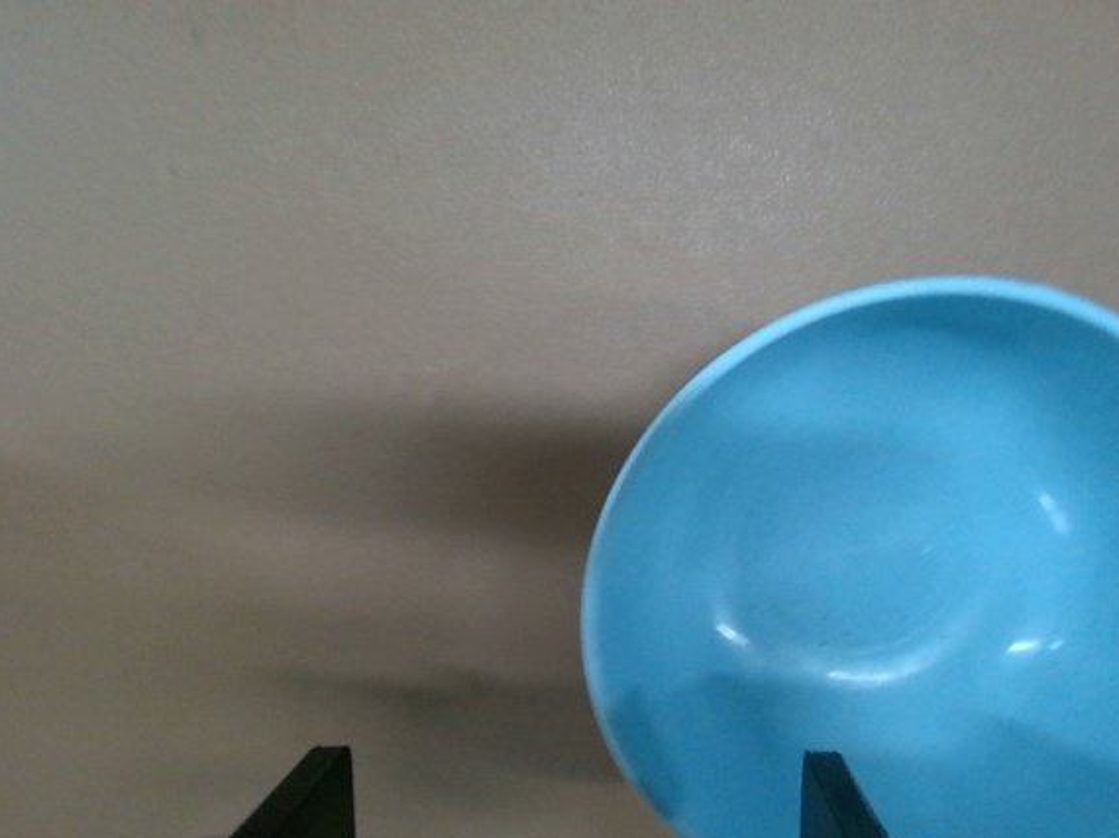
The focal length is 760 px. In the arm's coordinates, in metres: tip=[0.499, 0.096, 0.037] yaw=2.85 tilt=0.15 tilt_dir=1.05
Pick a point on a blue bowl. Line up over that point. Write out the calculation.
Blue bowl: pixel (929, 538)
Going straight down, the gripper lands at: (596, 667)
Gap right in the picture ≈ 0.087 m
Gap up in the picture ≈ 0.038 m
Picture right, in the arm's axes = (cos(yaw), sin(yaw)) = (cos(2.85), sin(2.85)) = (-0.958, 0.287)
Picture up, in the arm's axes = (-sin(yaw), cos(yaw)) = (-0.287, -0.958)
Move = gap right × picture right + gap up × picture up = 0.087 × (-0.958, 0.287) + 0.038 × (-0.287, -0.958) = (-0.094, -0.011) m
Target = tip + move = (0.499, 0.096) + (-0.094, -0.011) = (0.405, 0.085) m
Length of the move = √((-0.094)² + (-0.011)²) = 0.095 m
Already lined up (within 0.02 m)? 0.095 ≥ 0.02, so no
